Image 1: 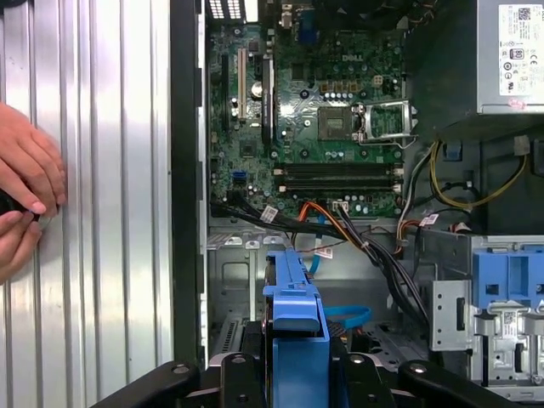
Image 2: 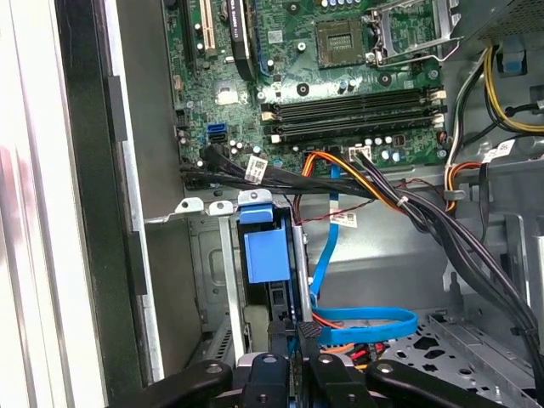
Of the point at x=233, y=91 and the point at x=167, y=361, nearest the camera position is the point at x=167, y=361.
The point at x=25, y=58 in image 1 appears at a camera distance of 44.0 cm.
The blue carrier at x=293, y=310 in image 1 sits 13.0 cm from the camera.
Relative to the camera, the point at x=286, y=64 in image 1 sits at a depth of 42.5 cm.
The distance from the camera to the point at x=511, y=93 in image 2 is 31.0 cm.
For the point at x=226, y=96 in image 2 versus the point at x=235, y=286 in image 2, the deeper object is the point at x=226, y=96 in image 2.
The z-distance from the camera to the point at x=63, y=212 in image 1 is 44.5 cm.
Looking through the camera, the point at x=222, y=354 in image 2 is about 26.8 cm away.
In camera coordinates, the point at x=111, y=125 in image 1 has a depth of 44.3 cm.
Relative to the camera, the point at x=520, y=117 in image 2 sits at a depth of 30.9 cm.
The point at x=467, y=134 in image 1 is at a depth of 37.7 cm.
